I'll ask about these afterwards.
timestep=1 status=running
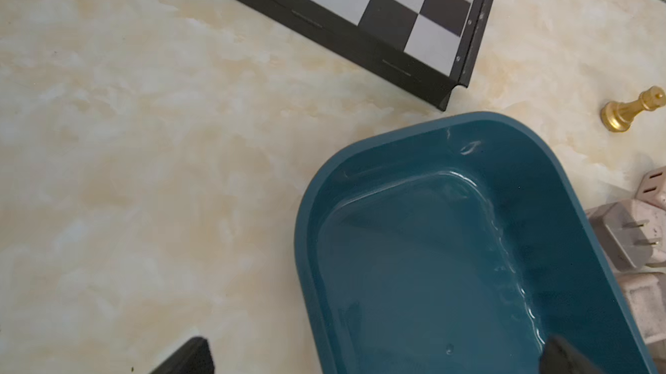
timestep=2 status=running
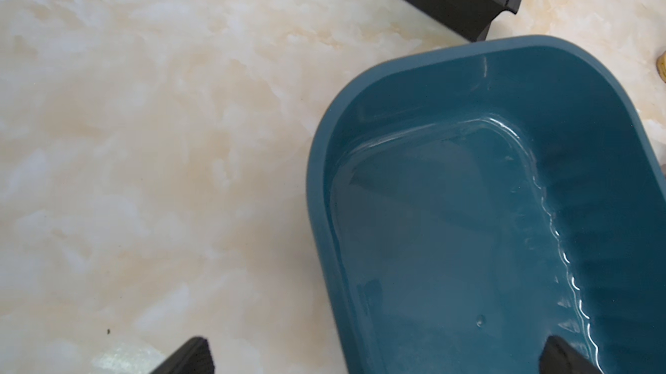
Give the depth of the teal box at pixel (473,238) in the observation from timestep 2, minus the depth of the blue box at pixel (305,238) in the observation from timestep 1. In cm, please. 3.8
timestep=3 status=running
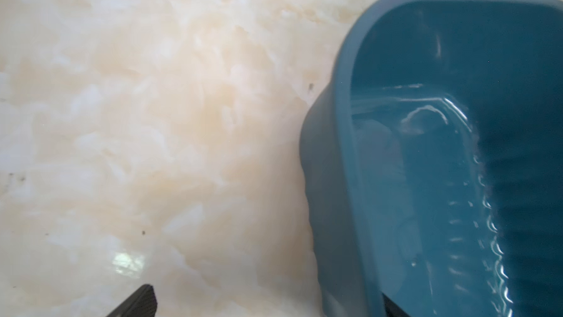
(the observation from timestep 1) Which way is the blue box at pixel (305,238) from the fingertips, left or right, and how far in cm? left 3.3
